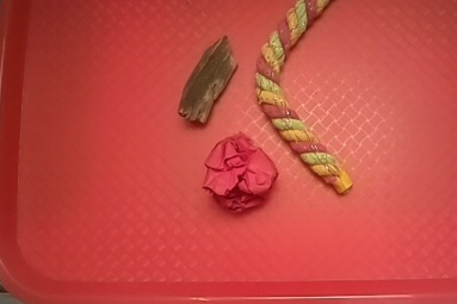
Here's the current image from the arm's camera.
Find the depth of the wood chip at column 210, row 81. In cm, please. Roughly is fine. 28 cm
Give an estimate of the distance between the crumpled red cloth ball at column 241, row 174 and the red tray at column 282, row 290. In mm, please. 85 mm
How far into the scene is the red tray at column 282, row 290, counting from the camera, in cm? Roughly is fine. 27 cm
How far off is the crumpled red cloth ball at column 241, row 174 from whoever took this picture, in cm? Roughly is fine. 24 cm
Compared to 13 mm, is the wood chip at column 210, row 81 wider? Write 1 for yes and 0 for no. 1
